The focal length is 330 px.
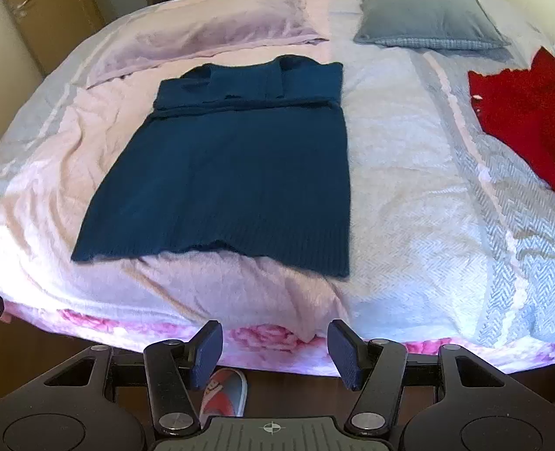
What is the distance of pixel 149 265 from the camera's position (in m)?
0.451

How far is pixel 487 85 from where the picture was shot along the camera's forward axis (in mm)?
600

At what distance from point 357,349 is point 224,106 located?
63.1 centimetres

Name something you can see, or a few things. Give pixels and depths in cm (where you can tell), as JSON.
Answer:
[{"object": "lilac pillow", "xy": [203, 29], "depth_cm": 83.8}, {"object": "slipper", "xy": [225, 392]}, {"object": "red garment", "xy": [553, 121]}, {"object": "dark blue knitted sweater", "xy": [229, 169], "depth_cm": 51.8}, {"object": "bed", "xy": [426, 208], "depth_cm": 43.0}, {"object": "grey pillow", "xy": [426, 16], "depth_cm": 69.0}]

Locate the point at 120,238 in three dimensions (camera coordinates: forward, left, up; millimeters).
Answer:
(460, 238, -17)

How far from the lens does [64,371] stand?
68 millimetres

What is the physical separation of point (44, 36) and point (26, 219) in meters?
1.818

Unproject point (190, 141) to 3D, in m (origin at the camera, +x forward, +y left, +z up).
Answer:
(0.584, 0.161, 0.157)

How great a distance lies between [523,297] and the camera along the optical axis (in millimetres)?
353

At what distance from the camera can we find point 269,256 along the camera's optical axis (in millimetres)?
419

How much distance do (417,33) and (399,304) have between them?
72.5 centimetres

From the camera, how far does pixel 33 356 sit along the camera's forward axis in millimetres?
971

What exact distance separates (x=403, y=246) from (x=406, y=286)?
0.174ft

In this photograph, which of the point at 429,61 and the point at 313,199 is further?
the point at 429,61

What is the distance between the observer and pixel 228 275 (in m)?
0.430

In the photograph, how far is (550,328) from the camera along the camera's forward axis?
0.357 metres

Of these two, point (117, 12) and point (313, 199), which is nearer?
point (313, 199)

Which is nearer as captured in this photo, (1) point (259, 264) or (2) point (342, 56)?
(1) point (259, 264)
